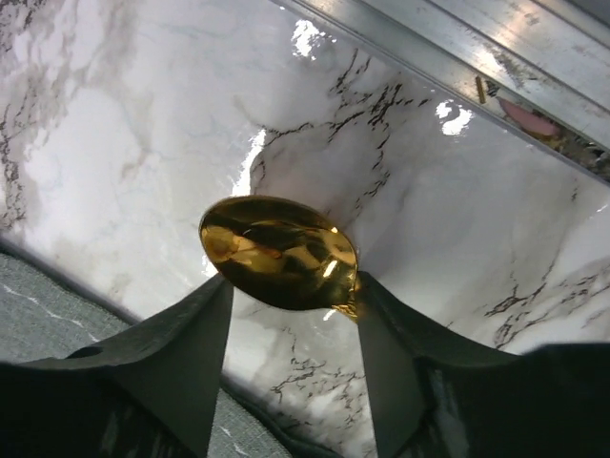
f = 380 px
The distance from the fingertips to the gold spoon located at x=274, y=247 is 2 cm.
